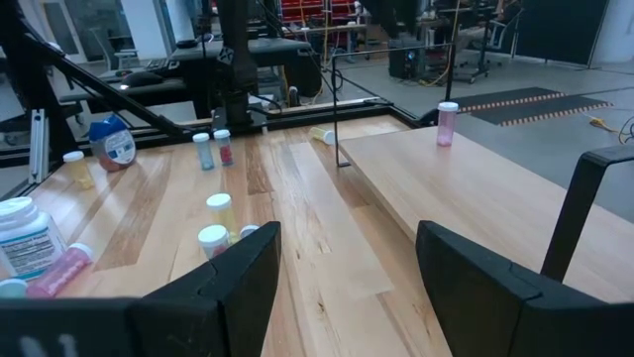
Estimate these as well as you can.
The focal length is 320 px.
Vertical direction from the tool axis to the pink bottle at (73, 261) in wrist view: Down
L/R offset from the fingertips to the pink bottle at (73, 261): 29 centimetres to the left
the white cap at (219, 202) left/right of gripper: Left
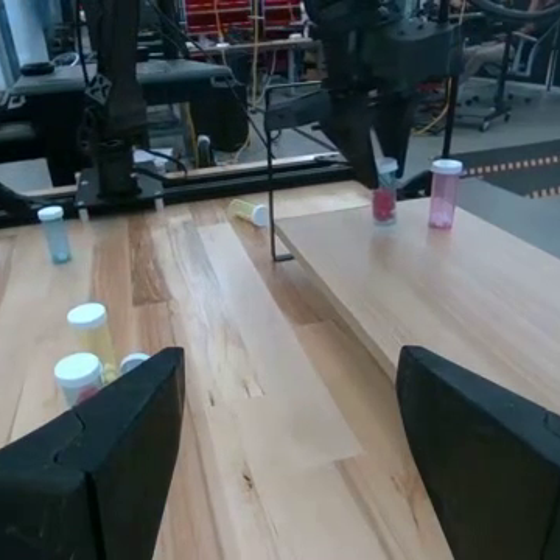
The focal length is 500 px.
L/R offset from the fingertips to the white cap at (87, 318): 12 centimetres to the left
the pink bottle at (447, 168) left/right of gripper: Right
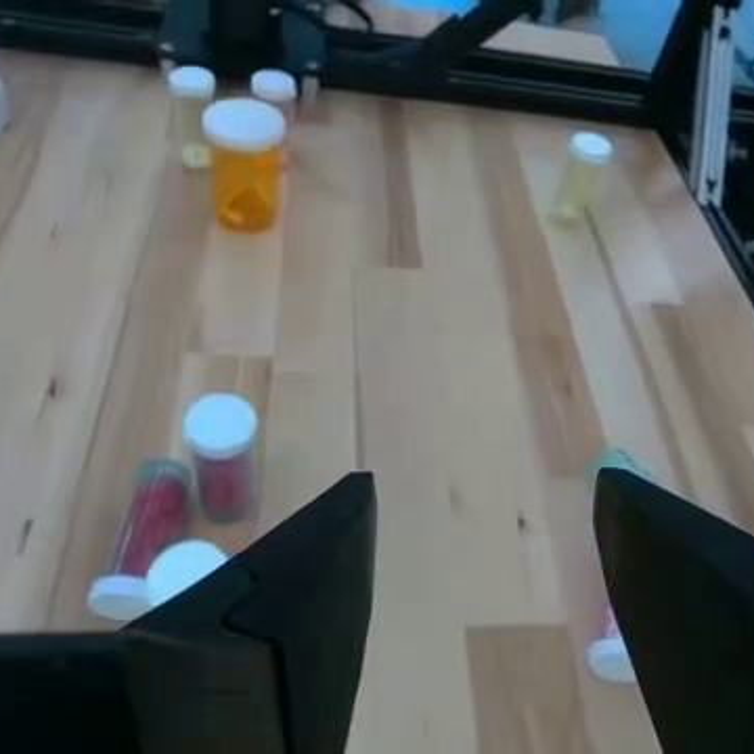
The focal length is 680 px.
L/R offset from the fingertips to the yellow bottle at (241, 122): 11 centimetres to the left
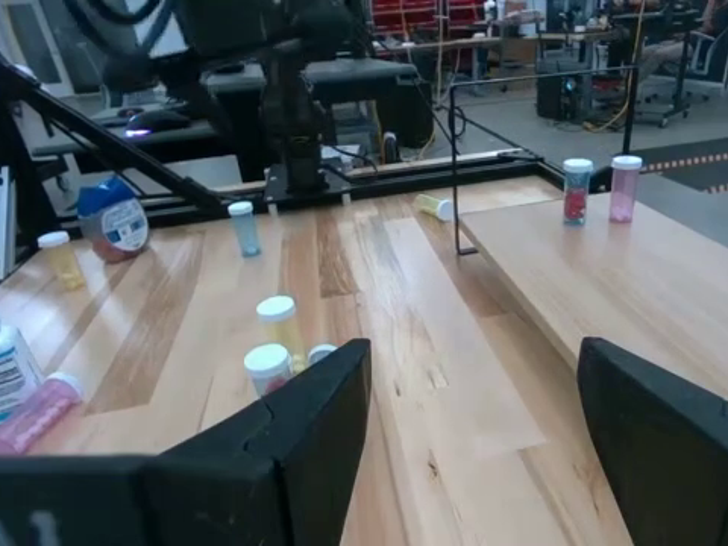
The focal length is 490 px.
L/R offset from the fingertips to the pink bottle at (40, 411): 29 centimetres to the left
